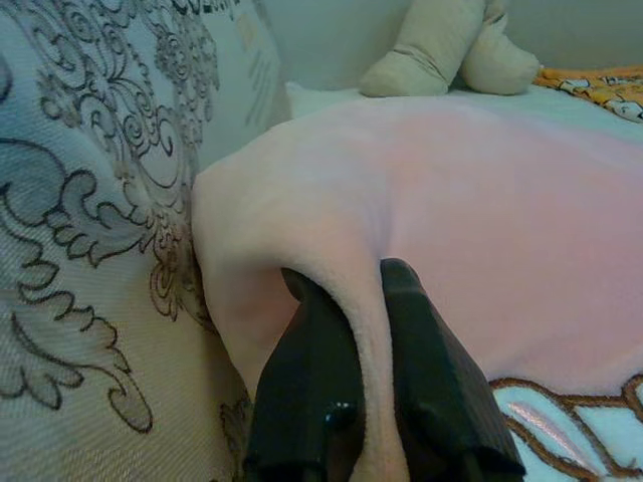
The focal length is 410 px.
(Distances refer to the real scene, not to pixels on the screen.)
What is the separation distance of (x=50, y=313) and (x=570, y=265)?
15.2 centimetres

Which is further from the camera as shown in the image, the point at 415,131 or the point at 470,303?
the point at 415,131

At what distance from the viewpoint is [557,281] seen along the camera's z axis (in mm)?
118

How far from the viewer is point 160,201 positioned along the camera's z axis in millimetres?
199

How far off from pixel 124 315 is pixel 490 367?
122 mm

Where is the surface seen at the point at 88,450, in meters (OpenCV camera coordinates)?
(-0.064, 0.057, 0.113)

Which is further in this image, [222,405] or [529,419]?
[222,405]

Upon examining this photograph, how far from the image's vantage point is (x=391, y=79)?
1025 millimetres

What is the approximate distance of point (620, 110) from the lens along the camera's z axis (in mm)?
966

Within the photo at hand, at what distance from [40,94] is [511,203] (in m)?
0.161

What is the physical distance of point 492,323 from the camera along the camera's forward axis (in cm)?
10.9

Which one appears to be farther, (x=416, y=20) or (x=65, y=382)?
(x=416, y=20)

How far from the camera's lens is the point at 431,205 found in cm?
13.6

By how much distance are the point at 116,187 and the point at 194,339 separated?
7.3 cm

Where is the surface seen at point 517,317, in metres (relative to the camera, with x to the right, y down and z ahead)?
(0.052, 0.020, 0.110)

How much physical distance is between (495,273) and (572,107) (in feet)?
3.611

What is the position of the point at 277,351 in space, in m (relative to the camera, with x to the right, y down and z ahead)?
(-0.007, 0.017, 0.065)

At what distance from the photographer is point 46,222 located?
125mm

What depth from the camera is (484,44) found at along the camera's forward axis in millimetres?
1051

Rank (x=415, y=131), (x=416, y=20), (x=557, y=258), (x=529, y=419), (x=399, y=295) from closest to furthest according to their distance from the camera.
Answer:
1. (x=399, y=295)
2. (x=529, y=419)
3. (x=557, y=258)
4. (x=415, y=131)
5. (x=416, y=20)

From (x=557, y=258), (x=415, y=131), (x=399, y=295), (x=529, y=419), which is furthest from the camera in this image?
(x=415, y=131)

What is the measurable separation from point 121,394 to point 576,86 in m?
1.325

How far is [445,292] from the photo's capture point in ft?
0.376
